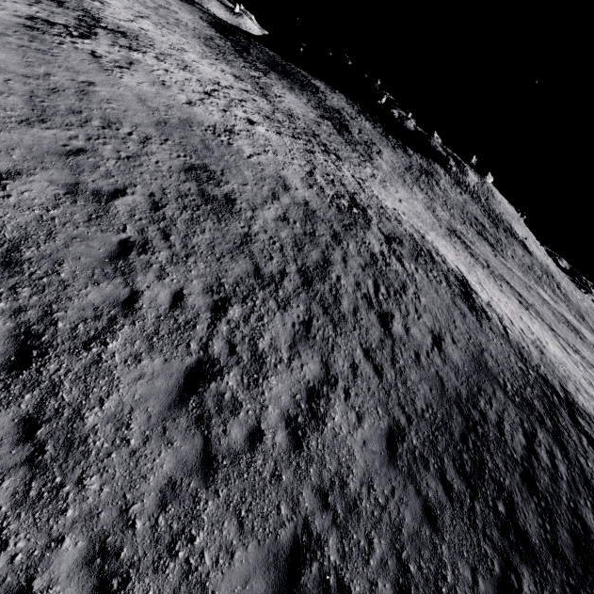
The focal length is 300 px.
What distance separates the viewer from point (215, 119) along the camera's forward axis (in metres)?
17.1

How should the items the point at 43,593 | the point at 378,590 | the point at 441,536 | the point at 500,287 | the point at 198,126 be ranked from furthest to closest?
the point at 500,287
the point at 198,126
the point at 441,536
the point at 378,590
the point at 43,593

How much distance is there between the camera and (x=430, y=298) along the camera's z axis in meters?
16.2

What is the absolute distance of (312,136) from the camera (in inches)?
1287

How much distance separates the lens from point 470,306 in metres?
18.7

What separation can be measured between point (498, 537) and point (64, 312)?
40.3 ft

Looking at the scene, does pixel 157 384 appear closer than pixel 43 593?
No

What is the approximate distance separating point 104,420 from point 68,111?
35.4 feet

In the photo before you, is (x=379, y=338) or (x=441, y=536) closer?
(x=441, y=536)

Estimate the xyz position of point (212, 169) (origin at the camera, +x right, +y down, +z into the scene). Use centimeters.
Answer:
(-370, -555, 1311)

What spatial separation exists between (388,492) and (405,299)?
899 centimetres

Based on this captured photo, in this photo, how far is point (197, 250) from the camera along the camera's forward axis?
9537mm

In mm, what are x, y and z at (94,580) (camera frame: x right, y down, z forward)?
(-2982, 4173, 4431)

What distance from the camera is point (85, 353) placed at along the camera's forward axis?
243 inches

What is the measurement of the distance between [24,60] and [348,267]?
14.4 metres

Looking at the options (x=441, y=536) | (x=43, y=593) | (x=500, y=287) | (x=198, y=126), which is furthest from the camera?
(x=500, y=287)

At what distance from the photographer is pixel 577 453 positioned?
1275 centimetres

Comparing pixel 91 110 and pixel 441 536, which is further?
pixel 91 110

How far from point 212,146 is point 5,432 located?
13603mm

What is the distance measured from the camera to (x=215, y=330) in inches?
318

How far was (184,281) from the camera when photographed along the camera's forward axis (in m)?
8.56

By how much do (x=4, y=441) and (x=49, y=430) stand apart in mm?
563

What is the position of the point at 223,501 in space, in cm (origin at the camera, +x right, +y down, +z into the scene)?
(-142, 394, 581)
